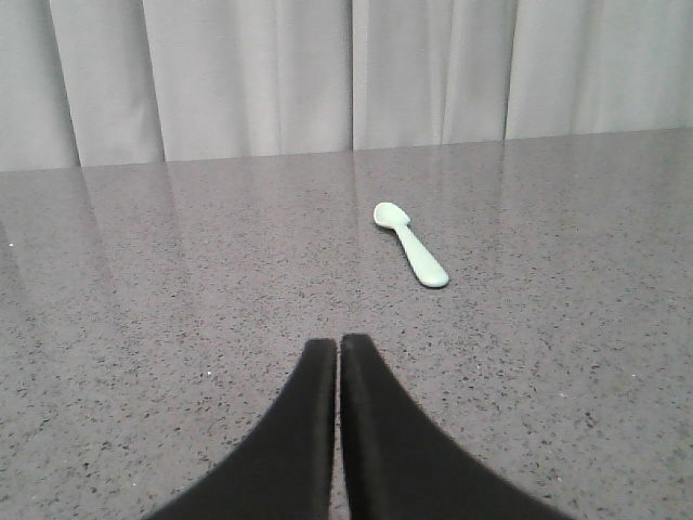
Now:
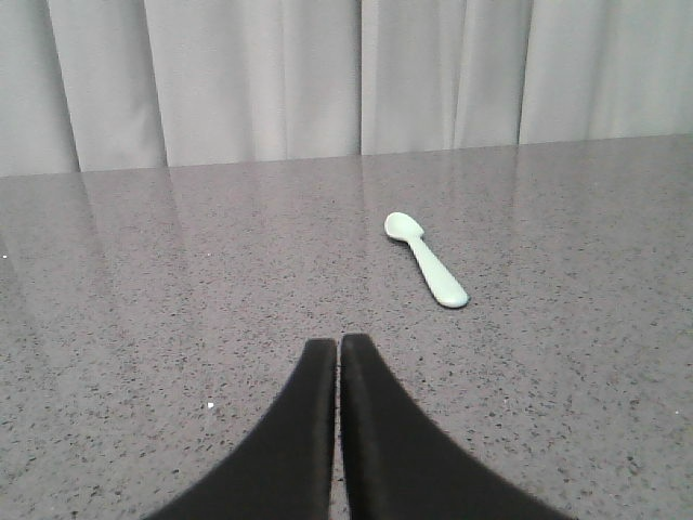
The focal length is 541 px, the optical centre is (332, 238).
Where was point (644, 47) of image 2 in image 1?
[625, 45]
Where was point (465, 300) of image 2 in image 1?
[446, 281]
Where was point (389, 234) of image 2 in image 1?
[377, 222]
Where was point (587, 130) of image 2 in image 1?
[571, 126]
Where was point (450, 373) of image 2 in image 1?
[430, 344]
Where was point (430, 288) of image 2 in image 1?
[414, 271]
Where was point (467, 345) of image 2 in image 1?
[446, 319]
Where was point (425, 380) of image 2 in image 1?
[405, 350]
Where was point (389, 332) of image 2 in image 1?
[374, 309]
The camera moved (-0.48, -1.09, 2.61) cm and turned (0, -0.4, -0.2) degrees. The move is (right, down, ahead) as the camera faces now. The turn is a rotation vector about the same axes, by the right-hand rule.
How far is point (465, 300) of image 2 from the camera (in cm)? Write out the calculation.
Match in image 1: (446, 281)
Lens distortion: small
Without the rotation = (446, 281) rotated by (0, 0.4, 0.2) degrees = (450, 281)
Shift in y = 281 − 300 = -19 px
Pixels from centre = 281 − 238 = 43 px
Depth = (focal length × move down − pixels from centre × move ahead) / shift = (541 × (-1.09) − 43 × 2.61) / (-19) = (-589.69 − 112.23) / (-19) = -701.92 / (-19) = 36.9 cm
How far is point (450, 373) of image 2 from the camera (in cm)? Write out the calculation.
Match in image 1: (430, 344)
Lens distortion: small
Without the rotation = (430, 344) rotated by (0, 0.4, 0.2) degrees = (434, 344)
Shift in y = 344 − 373 = -29 px
Pixels from centre = 344 − 238 = 106 px
Depth = (focal length × move down − pixels from centre × move ahead) / shift = (541 × (-1.09) − 106 × 2.61) / (-29) = (-589.69 − 276.66) / (-29) = -866.35 / (-29) = 29.9 cm
